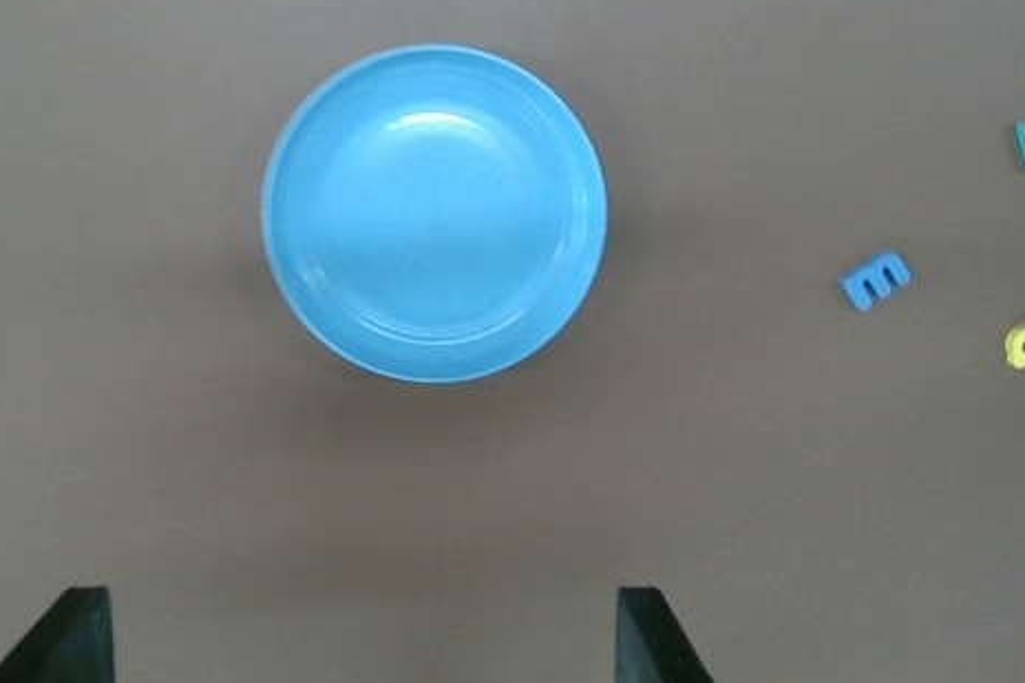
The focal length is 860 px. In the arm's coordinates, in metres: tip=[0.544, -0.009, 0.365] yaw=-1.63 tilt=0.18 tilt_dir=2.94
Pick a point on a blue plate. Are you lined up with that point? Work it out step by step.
Blue plate: pixel (436, 195)
Where the gripper would land: (416, 228)
Offset right in the image ≈ 0.012 m
Offset up in the image ≈ 0.019 m
Image right, in the arm's axes = (cos(yaw), sin(yaw)) = (cos(-1.63), sin(-1.63)) = (-0.059, -0.998)
Image up, in the arm's axes = (-sin(yaw), cos(yaw)) = (0.998, -0.059)
Move = offset right * image right + offset up * image up = 0.012 * (-0.059, -0.998) + 0.019 * (0.998, -0.059) = (0.018, -0.013) m
Goal = tip + move = (0.544, -0.009) + (0.018, -0.013) = (0.562, -0.022) m
Length of the move = sqrt(0.018^2 + (-0.013)^2) = 0.022 m
Lined up (within 0.02 m)? 0.022 >= 0.02, so no
